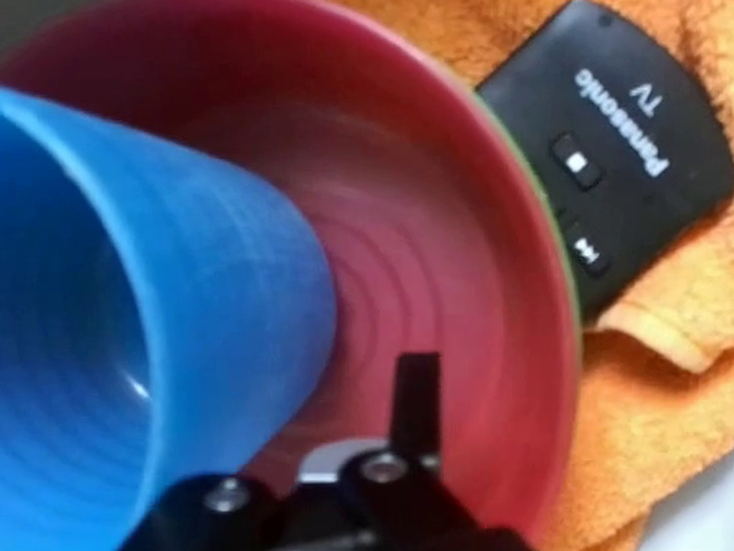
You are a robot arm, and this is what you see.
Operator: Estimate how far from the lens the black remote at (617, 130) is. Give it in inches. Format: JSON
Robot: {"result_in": 7.4}
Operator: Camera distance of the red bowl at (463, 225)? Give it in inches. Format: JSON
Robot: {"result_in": 7.6}
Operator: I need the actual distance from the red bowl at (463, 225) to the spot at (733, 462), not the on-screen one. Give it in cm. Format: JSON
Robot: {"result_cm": 10.3}
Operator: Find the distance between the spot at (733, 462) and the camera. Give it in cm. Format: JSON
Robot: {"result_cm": 23.8}
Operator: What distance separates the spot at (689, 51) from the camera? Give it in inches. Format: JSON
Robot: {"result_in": 7.4}
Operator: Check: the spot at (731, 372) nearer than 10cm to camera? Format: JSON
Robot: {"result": false}
